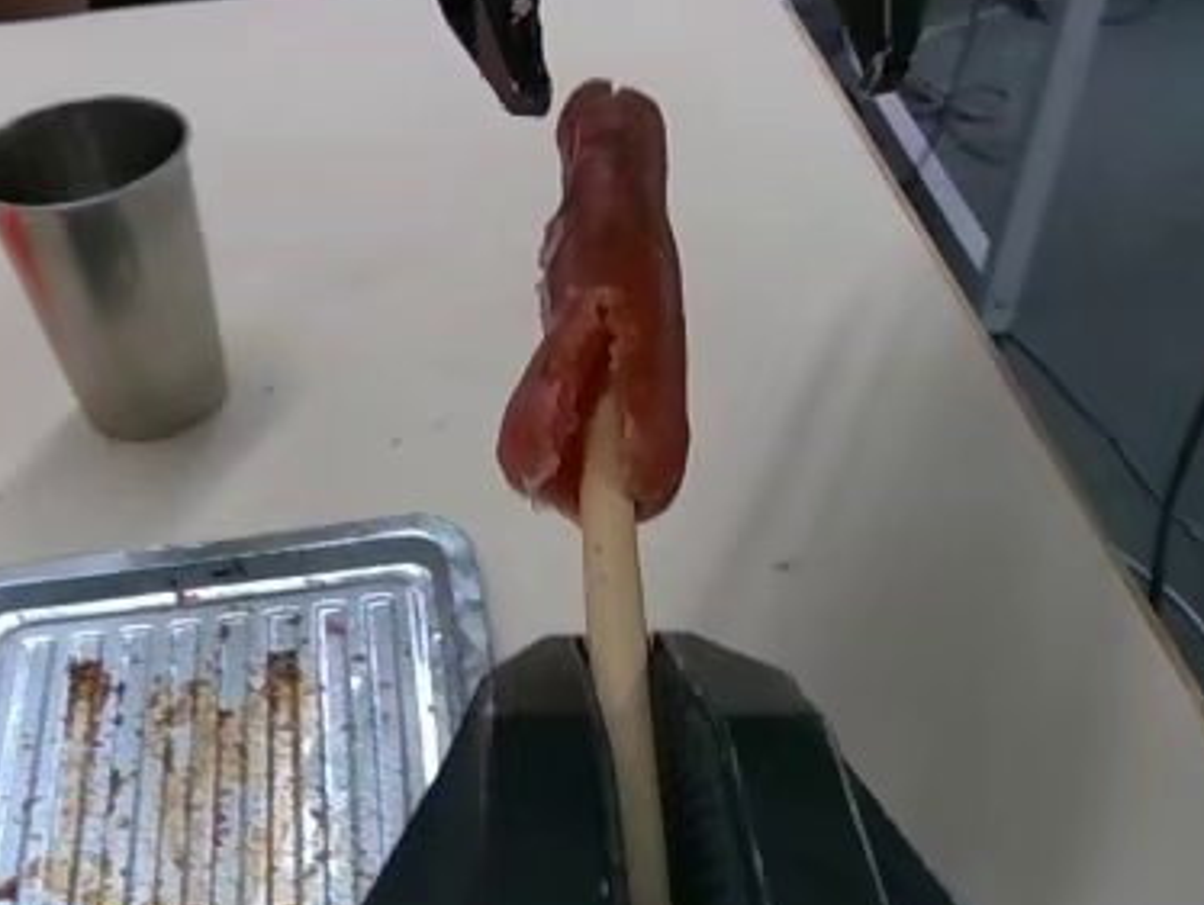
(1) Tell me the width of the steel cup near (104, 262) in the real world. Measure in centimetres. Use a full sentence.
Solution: Edge to edge, the steel cup near (104, 262) spans 5.1 centimetres.
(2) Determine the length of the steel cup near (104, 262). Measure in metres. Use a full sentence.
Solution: End to end, the steel cup near (104, 262) spans about 0.096 metres.
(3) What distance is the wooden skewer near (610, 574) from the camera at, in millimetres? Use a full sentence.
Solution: The distance between the lens and the wooden skewer near (610, 574) is 100 millimetres.
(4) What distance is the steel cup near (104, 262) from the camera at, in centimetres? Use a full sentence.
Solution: From the lens, the steel cup near (104, 262) is about 32.8 centimetres away.
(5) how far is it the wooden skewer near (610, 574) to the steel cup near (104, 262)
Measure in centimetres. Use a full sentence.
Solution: Taking depth into account, the wooden skewer near (610, 574) and the steel cup near (104, 262) are 27.0 centimetres apart.
